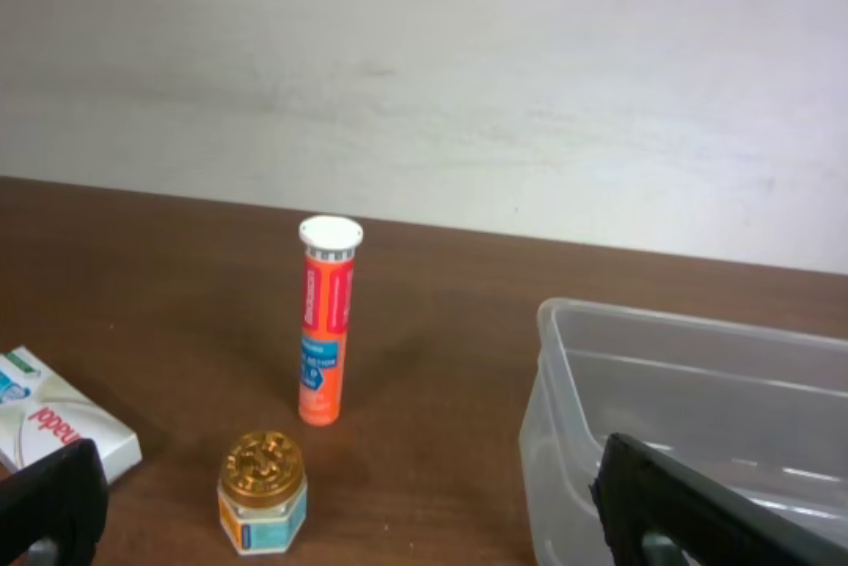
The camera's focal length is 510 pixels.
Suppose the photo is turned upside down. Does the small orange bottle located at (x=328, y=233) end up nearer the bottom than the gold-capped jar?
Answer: Yes
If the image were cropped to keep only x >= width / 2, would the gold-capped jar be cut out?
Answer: Yes
